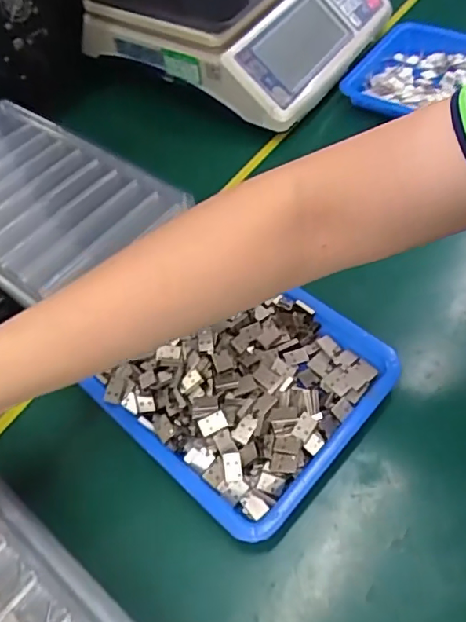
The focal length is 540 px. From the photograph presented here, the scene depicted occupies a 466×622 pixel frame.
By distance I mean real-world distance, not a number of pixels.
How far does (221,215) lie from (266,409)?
152 millimetres

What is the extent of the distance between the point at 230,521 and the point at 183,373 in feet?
0.359

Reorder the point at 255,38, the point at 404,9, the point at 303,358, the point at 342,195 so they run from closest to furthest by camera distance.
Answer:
1. the point at 342,195
2. the point at 303,358
3. the point at 255,38
4. the point at 404,9

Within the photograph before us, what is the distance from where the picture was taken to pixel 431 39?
62.7cm

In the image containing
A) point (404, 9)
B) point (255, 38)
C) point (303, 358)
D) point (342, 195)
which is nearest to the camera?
point (342, 195)

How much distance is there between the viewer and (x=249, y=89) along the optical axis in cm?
54.9

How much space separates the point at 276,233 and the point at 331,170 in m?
0.046

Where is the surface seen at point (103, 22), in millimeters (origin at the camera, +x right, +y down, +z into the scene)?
(-148, -331, 613)

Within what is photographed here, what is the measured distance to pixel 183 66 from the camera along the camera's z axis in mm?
582

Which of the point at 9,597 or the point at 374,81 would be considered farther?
the point at 374,81

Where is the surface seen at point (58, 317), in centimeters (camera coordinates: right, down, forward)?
(-9.3, 0.3, 29.6)

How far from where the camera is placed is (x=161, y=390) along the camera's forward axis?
39.7 cm

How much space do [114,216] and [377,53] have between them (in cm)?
38.0

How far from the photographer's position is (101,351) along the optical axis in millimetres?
310

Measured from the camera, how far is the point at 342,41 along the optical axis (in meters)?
0.620

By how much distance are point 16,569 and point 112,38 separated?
21.91 inches

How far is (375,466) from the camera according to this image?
0.377 metres

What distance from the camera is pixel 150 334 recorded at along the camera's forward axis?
1.035 feet

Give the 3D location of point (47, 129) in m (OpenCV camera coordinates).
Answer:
(-0.198, -0.195, 0.582)

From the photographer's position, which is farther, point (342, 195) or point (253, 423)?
point (253, 423)

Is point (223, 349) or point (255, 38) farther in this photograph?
point (255, 38)

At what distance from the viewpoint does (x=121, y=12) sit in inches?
22.86

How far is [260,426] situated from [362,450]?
7.7 cm
